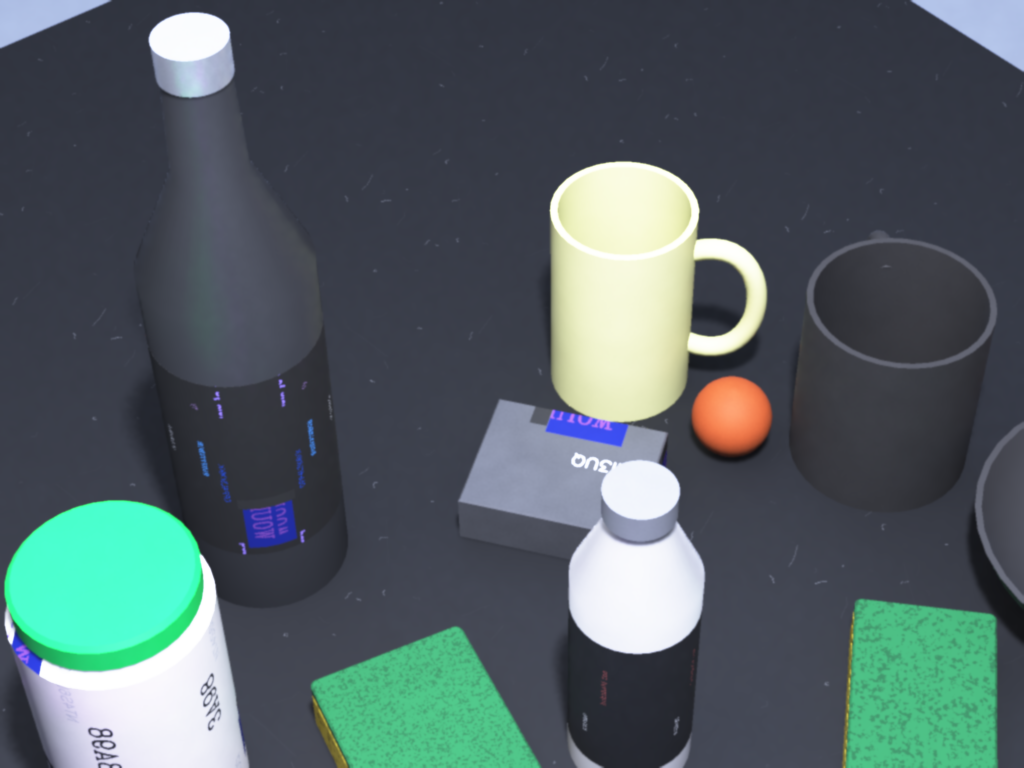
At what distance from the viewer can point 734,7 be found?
1284mm

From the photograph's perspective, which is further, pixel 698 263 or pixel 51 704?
pixel 698 263

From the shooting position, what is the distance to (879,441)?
3.147ft

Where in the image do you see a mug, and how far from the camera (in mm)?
(633, 298), 977 mm

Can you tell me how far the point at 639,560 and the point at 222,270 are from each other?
0.202 m

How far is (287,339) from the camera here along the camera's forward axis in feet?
2.777

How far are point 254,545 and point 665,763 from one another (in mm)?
209

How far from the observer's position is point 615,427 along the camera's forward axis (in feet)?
3.278

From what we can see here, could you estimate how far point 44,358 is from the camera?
107.7 cm

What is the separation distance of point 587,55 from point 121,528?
560 mm

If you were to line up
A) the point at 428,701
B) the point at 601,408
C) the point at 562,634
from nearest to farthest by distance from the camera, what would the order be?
1. the point at 428,701
2. the point at 562,634
3. the point at 601,408

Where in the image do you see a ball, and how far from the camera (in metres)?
(731, 416), 0.993 metres

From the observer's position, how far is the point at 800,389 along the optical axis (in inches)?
38.77

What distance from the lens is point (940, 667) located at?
2.954ft

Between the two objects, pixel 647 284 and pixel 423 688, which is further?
pixel 647 284

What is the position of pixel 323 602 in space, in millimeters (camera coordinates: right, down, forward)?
(-89, 103, 961)

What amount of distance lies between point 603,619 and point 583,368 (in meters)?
0.237

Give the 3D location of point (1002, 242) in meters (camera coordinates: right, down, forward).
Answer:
(0.271, -0.078, 1.128)

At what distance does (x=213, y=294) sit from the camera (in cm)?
82.0
